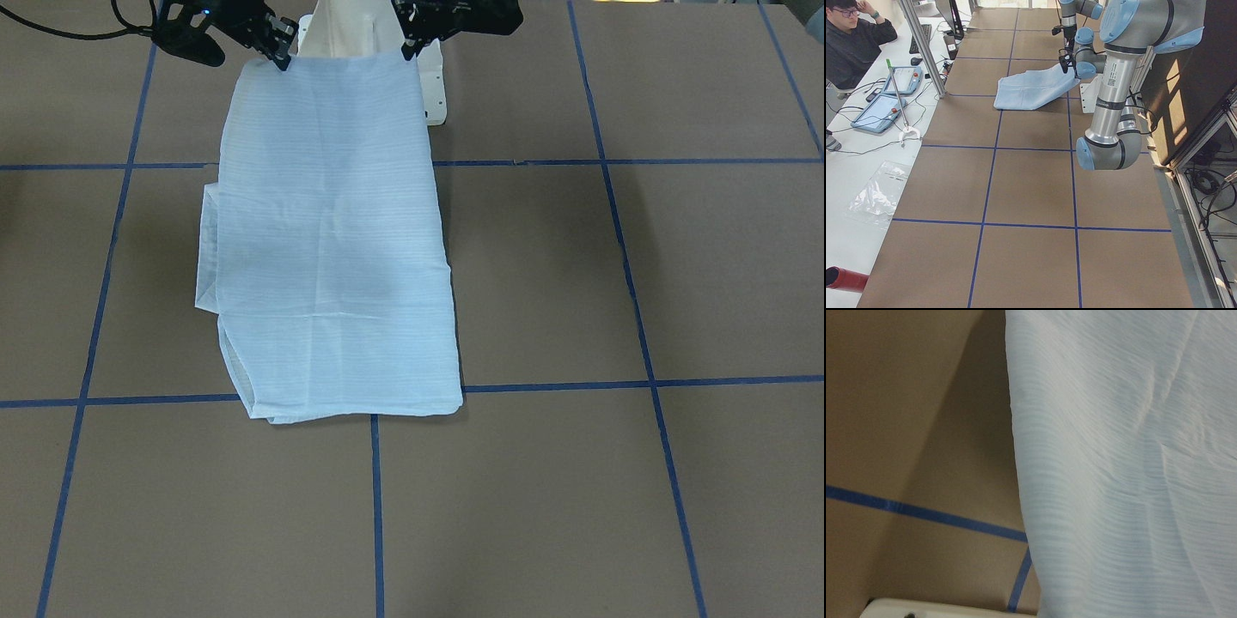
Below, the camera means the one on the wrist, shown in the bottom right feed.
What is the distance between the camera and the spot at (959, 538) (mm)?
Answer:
299 mm
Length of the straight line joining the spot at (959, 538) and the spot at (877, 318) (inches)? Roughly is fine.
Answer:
8 in
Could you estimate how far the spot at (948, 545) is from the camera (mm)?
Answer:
296 mm
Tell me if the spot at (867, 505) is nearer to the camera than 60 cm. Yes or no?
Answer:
yes
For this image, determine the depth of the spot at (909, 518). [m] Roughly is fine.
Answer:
0.28 m
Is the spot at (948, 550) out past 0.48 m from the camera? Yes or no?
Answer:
no
